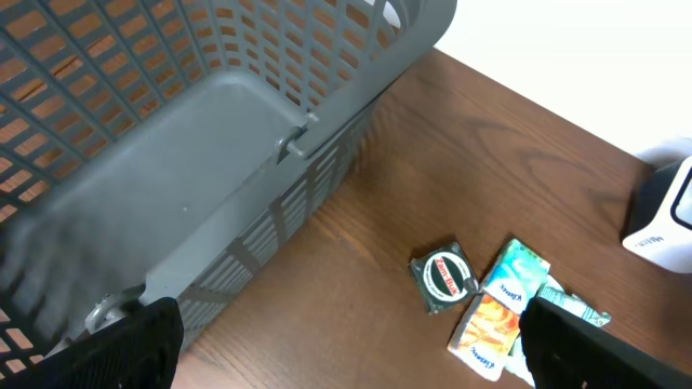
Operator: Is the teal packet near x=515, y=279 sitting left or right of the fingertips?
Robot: That's right.
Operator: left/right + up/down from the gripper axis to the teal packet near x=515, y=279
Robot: Move the gripper 7.5 inches to the right and 7.5 inches down.
